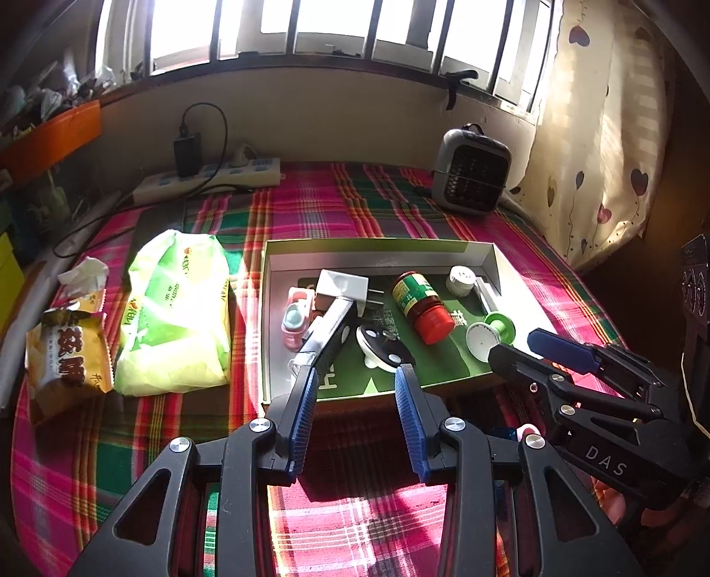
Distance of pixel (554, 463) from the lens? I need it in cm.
5.2 cm from the camera.
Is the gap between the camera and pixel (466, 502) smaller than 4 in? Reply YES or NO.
YES
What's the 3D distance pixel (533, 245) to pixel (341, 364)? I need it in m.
Estimated: 0.394 m.
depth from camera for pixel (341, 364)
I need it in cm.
19.2 cm or so.
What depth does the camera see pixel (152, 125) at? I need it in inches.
About 12.7 in from the camera.
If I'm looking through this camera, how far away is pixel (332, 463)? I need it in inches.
The depth is 5.7 in.
